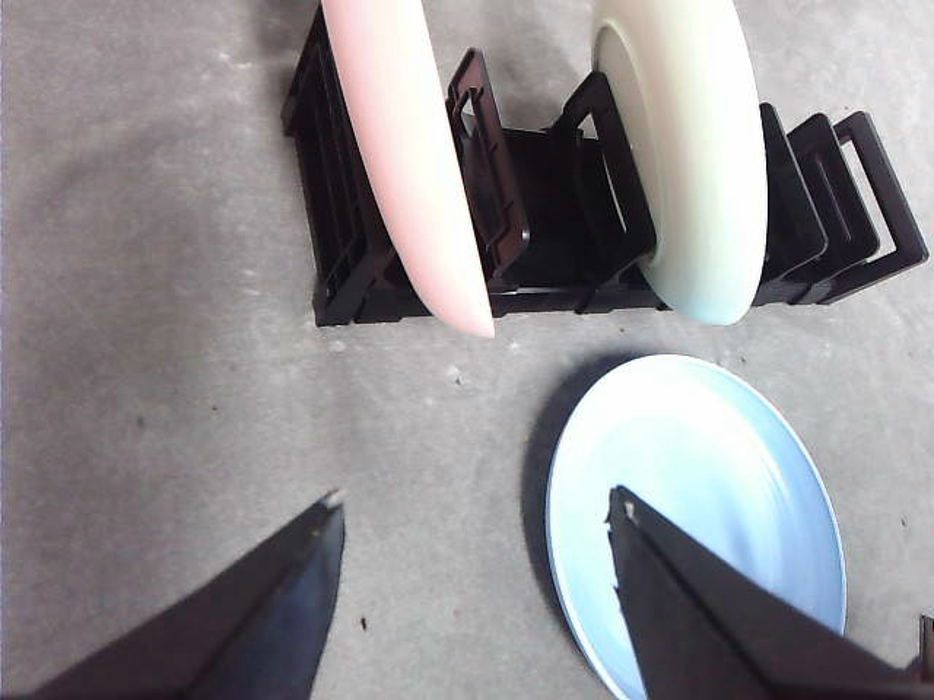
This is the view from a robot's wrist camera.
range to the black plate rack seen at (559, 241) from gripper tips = 28.7 cm.
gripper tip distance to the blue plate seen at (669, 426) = 29.7 cm.
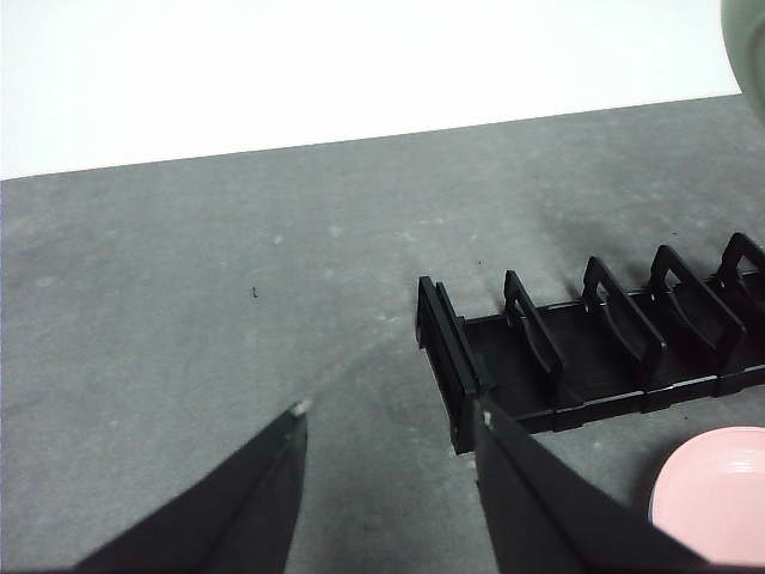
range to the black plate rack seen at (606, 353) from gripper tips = 39.2 cm.
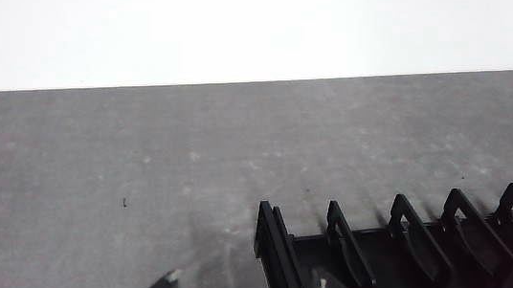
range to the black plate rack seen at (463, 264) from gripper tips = 43.3 cm.
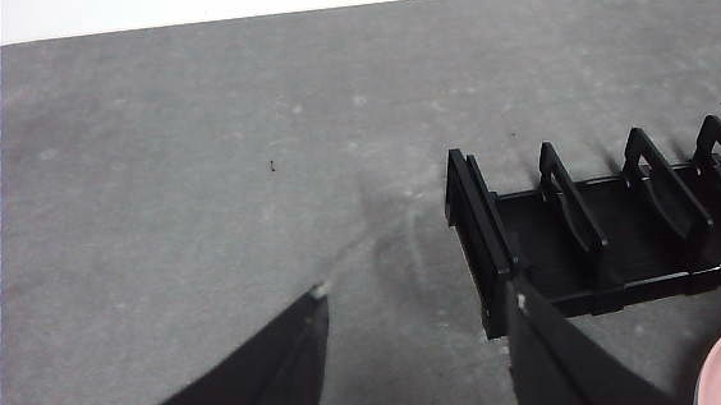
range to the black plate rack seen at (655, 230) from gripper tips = 39.4 cm.
